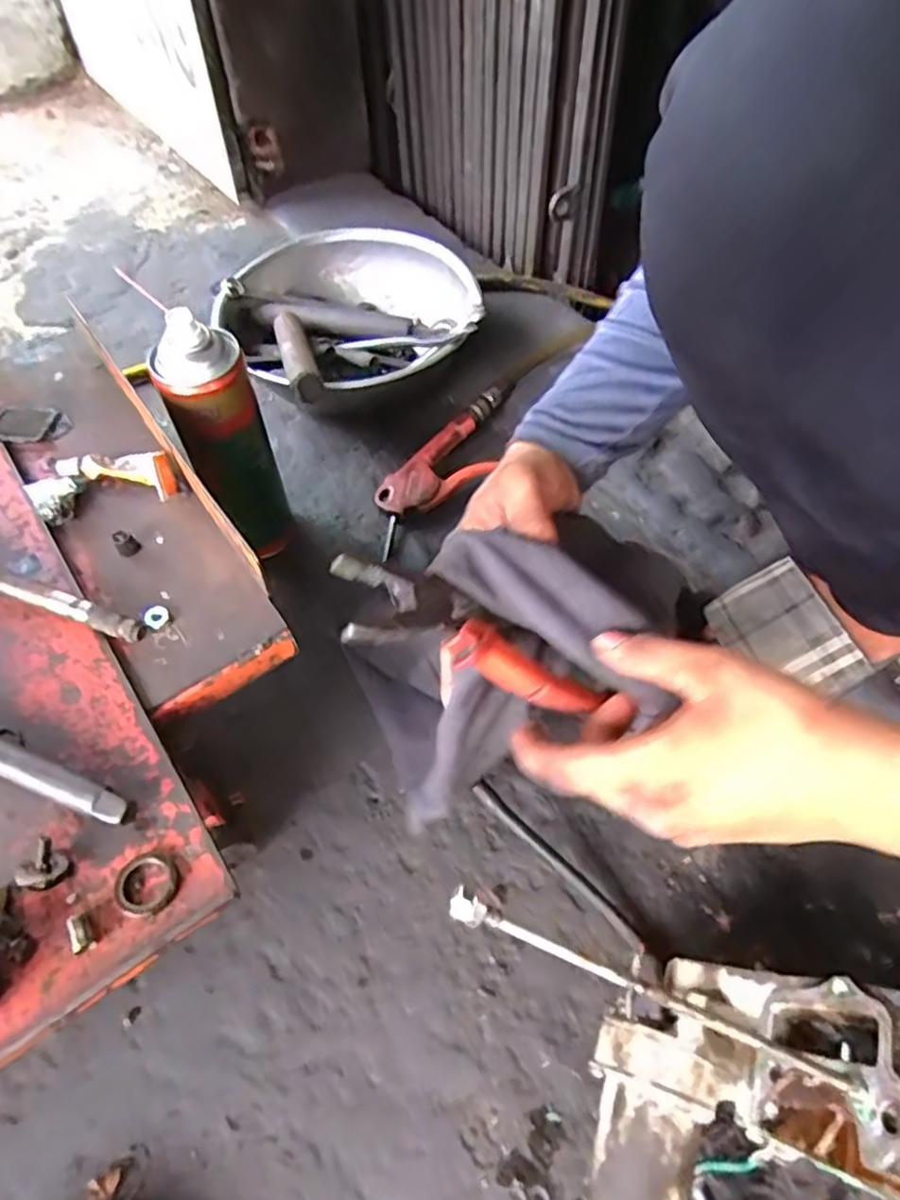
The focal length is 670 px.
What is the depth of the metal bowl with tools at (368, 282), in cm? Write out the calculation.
Edges: (211, 317), (485, 317)
True size ≈ 28.9 cm
Apparent size = 485 - 211 = 274 px
Depth = focal length × true size / apparent size = 670 × 28.9 / 274 = 70.7 cm
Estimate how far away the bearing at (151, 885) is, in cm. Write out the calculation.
Edges: (114, 885), (180, 885)
True size ≈ 3.0 cm
Apparent size = 180 - 114 = 66 px
Depth = focal length × true size / apparent size = 670 × 3.0 / 66 = 30.5 cm
